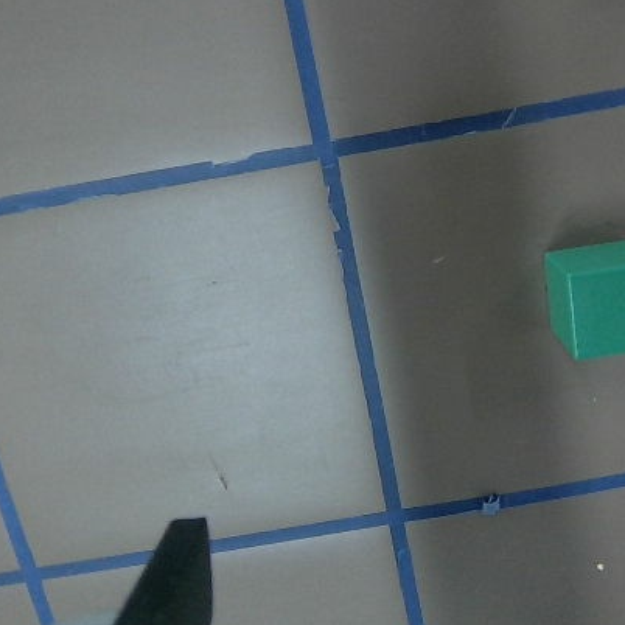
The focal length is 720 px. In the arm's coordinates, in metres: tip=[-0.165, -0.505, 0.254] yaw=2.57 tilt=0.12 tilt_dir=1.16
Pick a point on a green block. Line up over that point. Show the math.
Green block: at (604, 288)
Where the gripper would land: (383, 268)
Offset right in the image ≈ 0.111 m
Offset up in the image ≈ -0.002 m
Image right, in the arm's axes = (cos(yaw), sin(yaw)) = (cos(2.57), sin(2.57)) = (-0.841, 0.541)
Image up, in the arm's axes = (-sin(yaw), cos(yaw)) = (-0.541, -0.841)
Move = offset right × image right + offset up × image up = 0.111 × (-0.841, 0.541) + (-0.002) × (-0.541, -0.841) = (-0.092, 0.062) m
New position = tip + move = (-0.165, -0.505) + (-0.092, 0.062) = (-0.257, -0.443) m
Distance to move = √((-0.092)² + 0.062²) = 0.111 m
Already lined up (within 0.02 m)? 0.111 ≥ 0.02, so no
